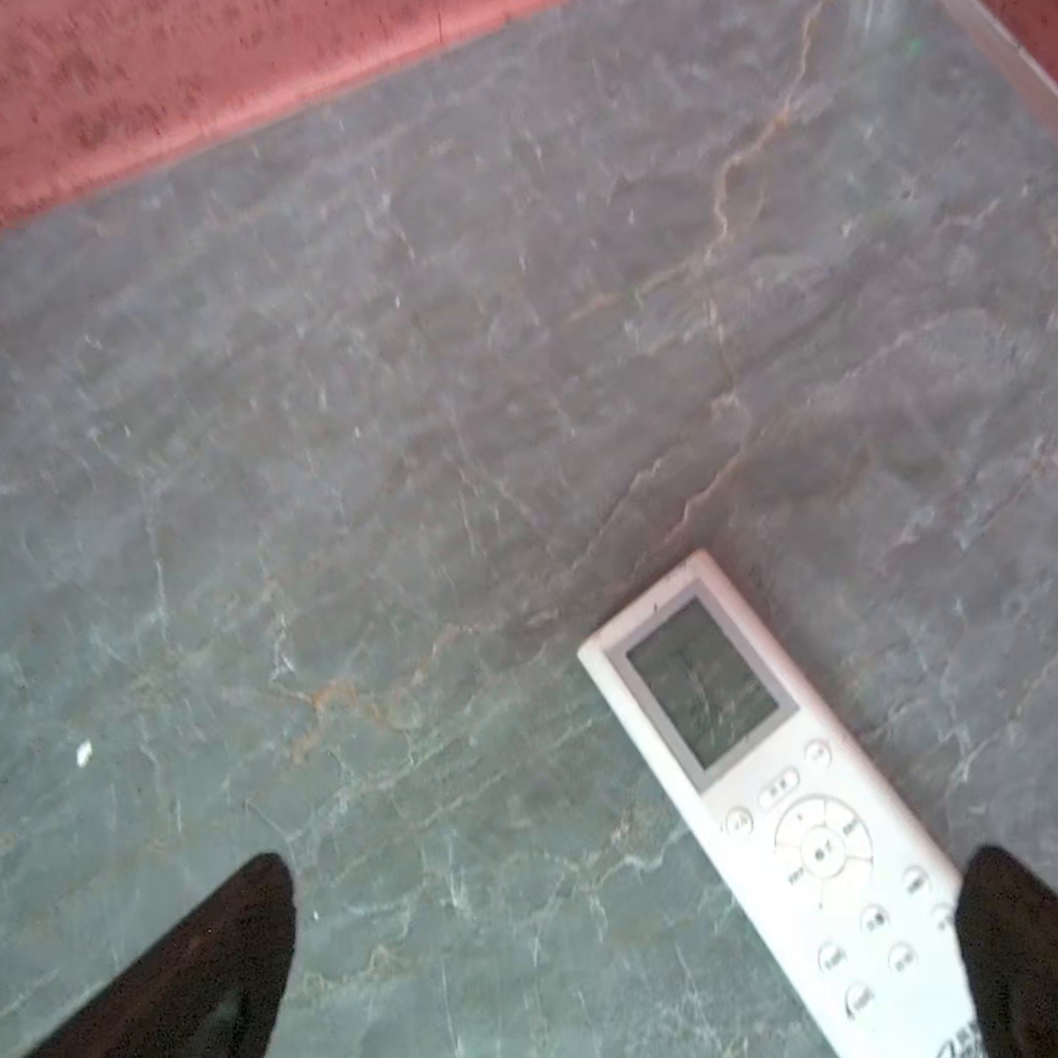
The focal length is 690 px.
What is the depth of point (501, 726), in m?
0.24
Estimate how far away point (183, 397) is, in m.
0.31
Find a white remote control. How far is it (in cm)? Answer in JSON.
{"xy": [841, 881], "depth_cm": 19.5}
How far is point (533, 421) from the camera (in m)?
0.28
